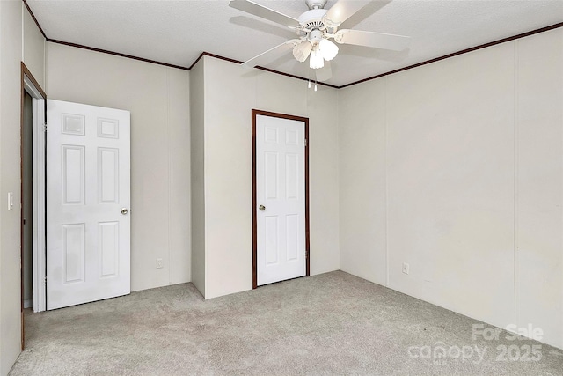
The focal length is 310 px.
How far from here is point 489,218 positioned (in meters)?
2.79

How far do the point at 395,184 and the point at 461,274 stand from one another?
3.76 feet

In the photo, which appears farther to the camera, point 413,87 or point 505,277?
point 413,87

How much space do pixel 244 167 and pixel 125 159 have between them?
1.27 m

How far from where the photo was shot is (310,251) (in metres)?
4.07

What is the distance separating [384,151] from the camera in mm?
3693

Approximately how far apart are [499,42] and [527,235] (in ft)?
5.58

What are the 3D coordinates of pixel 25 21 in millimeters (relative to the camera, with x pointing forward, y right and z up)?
(2334, -1954, 1272)

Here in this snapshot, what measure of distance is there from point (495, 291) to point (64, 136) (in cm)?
426

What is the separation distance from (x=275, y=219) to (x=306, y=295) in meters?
0.96

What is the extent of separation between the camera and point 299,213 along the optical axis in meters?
3.98

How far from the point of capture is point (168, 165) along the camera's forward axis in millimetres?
3592

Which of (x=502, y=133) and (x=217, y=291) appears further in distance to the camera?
(x=217, y=291)

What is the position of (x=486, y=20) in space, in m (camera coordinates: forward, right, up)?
(2.44, 1.63, 1.33)

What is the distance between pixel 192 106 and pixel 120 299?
226cm

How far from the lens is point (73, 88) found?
3.09 metres

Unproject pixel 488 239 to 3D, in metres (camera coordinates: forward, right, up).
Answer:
(2.79, 1.90, -0.47)

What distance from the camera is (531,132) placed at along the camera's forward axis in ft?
8.34

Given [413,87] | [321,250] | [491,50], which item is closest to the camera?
[491,50]

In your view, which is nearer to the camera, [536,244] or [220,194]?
[536,244]

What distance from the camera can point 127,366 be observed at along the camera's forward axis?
82.1 inches

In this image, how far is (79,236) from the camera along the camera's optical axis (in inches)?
120

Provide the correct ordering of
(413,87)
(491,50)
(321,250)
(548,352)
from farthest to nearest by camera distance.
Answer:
(321,250), (413,87), (491,50), (548,352)
